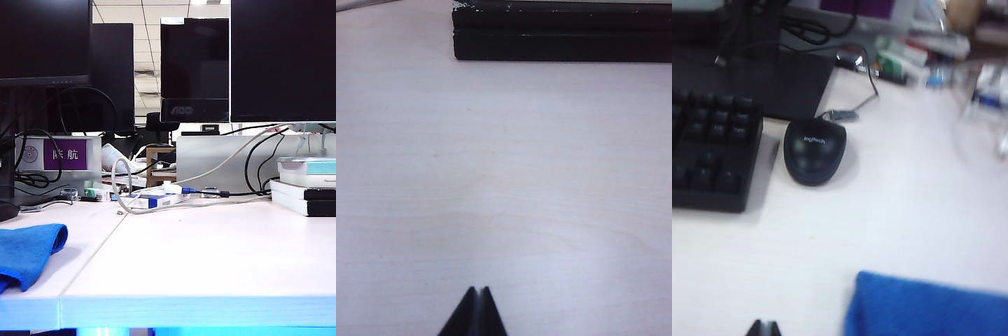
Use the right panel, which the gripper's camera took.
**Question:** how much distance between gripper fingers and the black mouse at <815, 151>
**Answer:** Approximately 240 mm.

